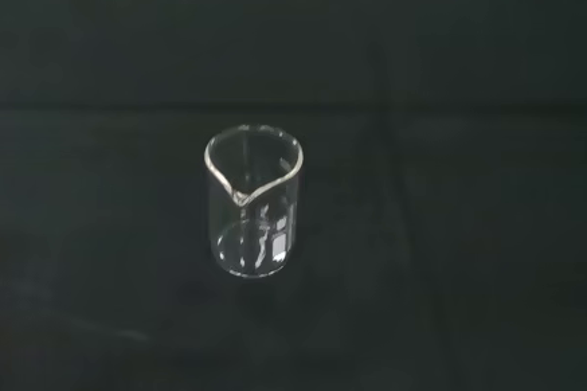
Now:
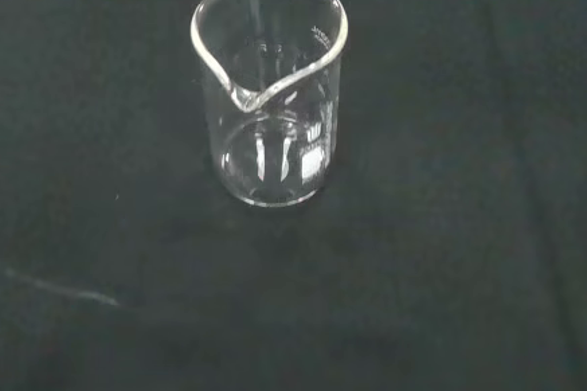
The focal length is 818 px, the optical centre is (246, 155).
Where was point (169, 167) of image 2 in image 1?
[180, 253]
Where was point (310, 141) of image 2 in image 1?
[279, 229]
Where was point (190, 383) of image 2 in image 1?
[198, 388]
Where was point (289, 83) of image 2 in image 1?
[266, 189]
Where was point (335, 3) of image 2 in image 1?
[295, 142]
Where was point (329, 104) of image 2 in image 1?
[291, 206]
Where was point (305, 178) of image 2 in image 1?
[274, 258]
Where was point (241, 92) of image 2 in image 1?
[237, 194]
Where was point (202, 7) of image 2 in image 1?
[213, 141]
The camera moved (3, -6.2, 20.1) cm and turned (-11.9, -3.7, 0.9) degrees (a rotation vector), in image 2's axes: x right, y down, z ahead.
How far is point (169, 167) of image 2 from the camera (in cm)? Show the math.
Match in image 1: (180, 253)
Lens distortion: small
Corrected for the turn = (180, 253) rotated by (11.9, 3.7, -0.9) degrees = (233, 83)
Disparity in y = 83 − 167 = -84 px
Pixels from centre = 83 − 155 = -72 px
Depth = (focal length × move down − pixels from centre × move ahead) / disparity = (818 × (-6.2) − (-72) × 20.1) / (-84) = (-5071.6 − (-1447.2)) / (-84) = -3624.4 / (-84) = 43.1 cm
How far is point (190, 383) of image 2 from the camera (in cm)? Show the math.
Match in image 1: (198, 388)
Lens distortion: small
Corrected for the turn = (198, 388) rotated by (11.9, 3.7, -0.9) degrees = (254, 212)
Disparity in y = 212 − 383 = -171 px
Pixels from centre = 212 − 155 = 57 px
Depth = (focal length × move down − pixels from centre × move ahead) / disparity = (818 × (-6.2) − 57 × 20.1) / (-171) = (-5071.6 − 1145.7) / (-171) = -6217.3 / (-171) = 36.4 cm
